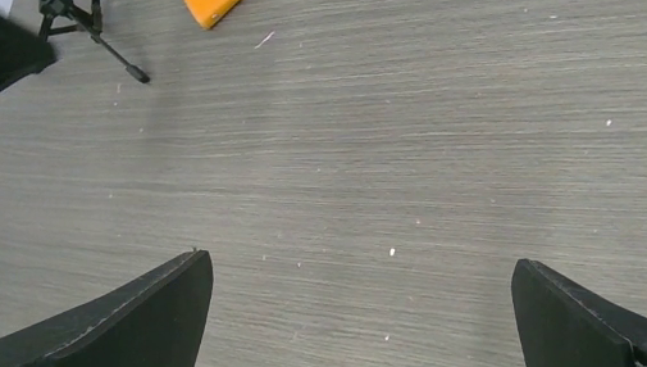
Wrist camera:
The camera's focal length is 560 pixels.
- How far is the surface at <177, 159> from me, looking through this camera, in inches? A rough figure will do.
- Approximately 21in
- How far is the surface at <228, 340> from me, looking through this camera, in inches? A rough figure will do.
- Approximately 18in
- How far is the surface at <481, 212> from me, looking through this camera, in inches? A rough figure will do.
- Approximately 15in
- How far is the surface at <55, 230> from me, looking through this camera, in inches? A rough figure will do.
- Approximately 24in
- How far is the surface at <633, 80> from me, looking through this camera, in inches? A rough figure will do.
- Approximately 14in
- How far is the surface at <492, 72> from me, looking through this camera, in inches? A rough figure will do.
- Approximately 16in
